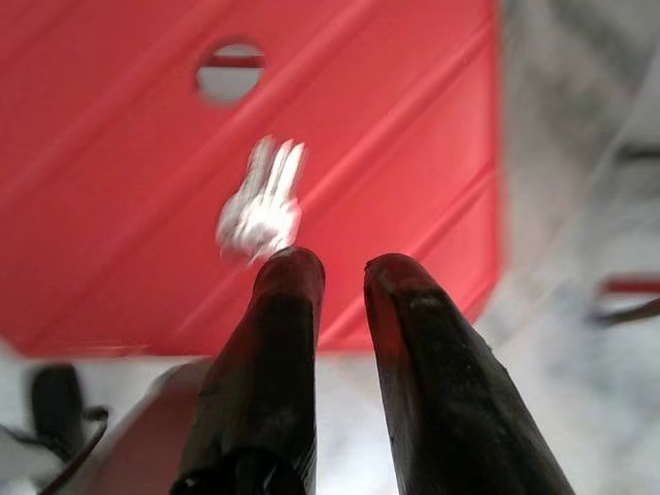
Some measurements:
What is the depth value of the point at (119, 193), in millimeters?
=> Approx. 200 mm
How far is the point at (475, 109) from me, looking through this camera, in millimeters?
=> Approx. 214 mm
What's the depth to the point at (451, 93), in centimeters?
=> Approx. 21.4 cm
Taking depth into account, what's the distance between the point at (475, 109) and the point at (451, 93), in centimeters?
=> Approx. 1.6 cm
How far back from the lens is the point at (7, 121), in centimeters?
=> Approx. 19.5 cm
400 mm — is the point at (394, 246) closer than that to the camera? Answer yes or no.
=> Yes
